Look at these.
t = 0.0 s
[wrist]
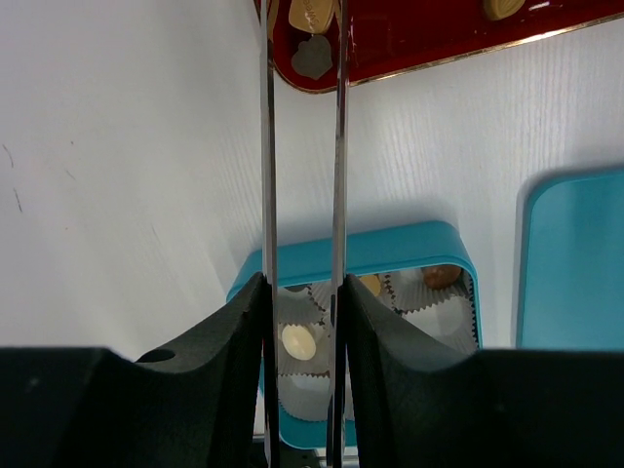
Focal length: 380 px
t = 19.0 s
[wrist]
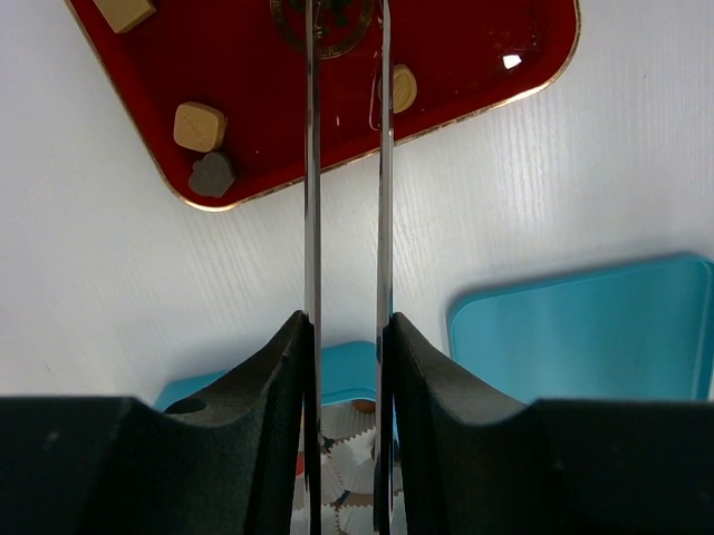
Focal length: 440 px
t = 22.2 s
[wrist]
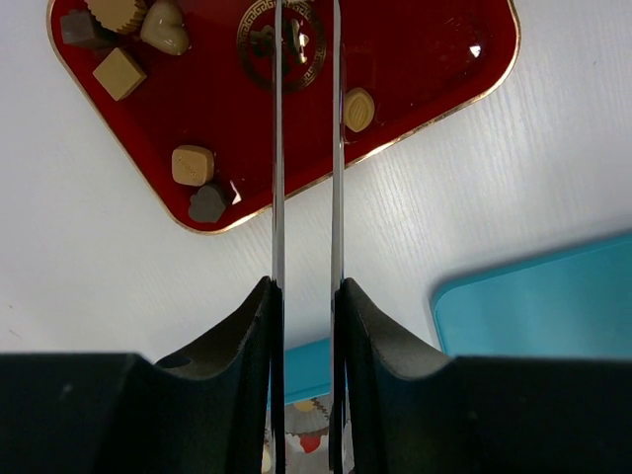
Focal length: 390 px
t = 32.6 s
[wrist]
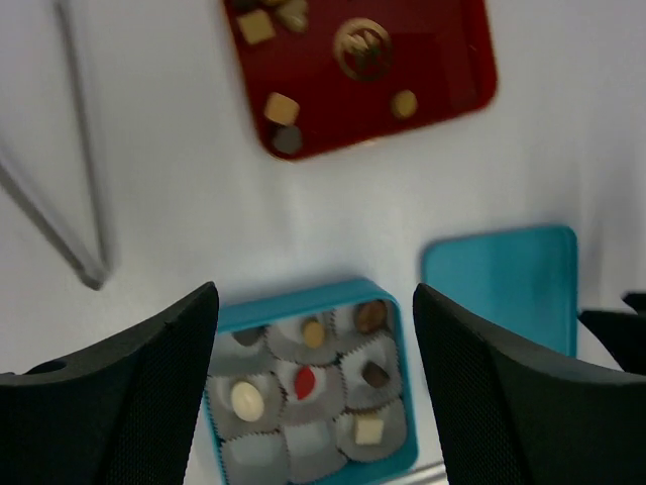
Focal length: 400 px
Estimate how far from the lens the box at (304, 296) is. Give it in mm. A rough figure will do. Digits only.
366
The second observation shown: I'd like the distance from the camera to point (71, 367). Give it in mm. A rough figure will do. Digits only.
328
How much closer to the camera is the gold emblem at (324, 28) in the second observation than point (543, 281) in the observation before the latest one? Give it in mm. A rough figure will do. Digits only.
45
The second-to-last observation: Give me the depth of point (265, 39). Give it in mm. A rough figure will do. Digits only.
233
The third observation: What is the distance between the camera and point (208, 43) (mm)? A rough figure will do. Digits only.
237
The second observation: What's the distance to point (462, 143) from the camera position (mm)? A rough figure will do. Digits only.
262
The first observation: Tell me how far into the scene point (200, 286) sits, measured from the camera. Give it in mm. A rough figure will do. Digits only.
359
